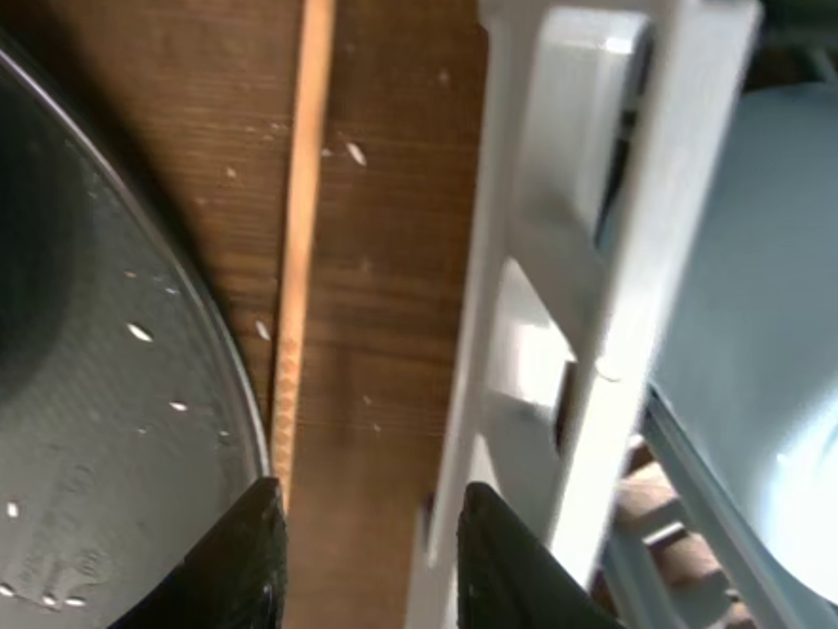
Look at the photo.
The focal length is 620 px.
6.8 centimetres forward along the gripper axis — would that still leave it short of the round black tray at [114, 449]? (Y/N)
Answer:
Y
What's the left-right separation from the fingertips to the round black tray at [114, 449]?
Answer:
left by 0.085 metres
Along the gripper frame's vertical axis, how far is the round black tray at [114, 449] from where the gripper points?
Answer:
down by 0.067 metres
